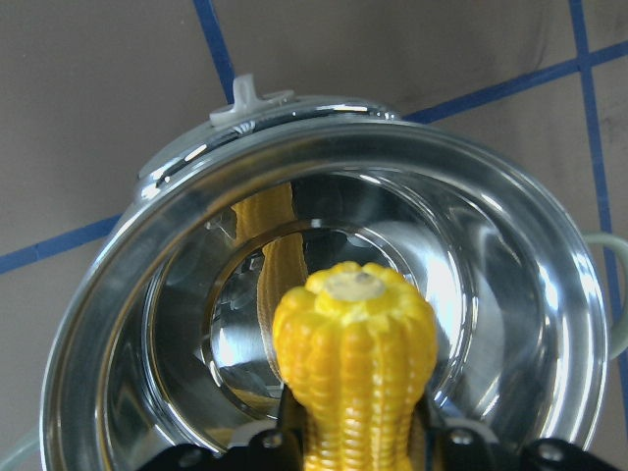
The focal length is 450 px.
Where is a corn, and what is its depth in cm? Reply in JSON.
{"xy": [354, 333], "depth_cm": 12.0}
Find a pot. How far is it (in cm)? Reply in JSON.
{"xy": [162, 360], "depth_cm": 23.3}
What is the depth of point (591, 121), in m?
0.330
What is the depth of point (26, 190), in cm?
26.1
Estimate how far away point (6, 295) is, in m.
0.271
